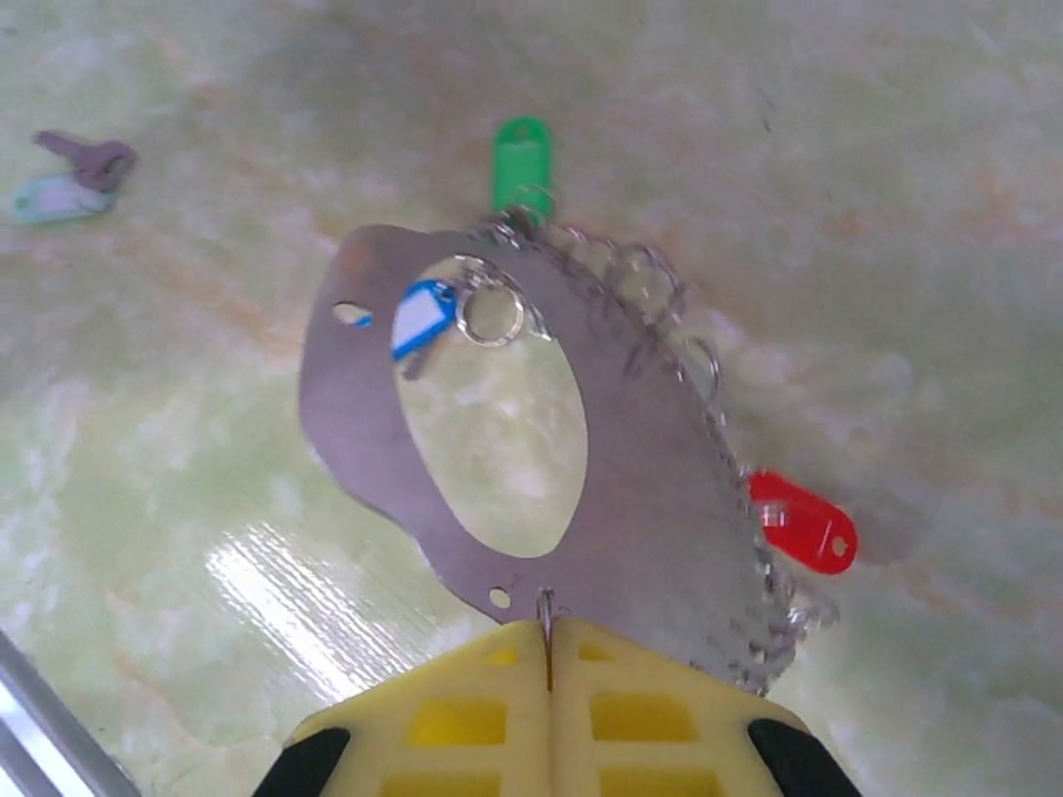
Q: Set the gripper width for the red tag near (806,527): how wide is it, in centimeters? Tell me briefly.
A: Somewhere near 2.1 cm.
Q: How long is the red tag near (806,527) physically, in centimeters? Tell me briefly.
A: 3.6 cm end to end.
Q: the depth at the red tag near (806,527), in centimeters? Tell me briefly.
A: I'd say 20.6 cm.
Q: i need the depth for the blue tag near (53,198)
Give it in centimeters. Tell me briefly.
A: Looks like 27.7 cm.
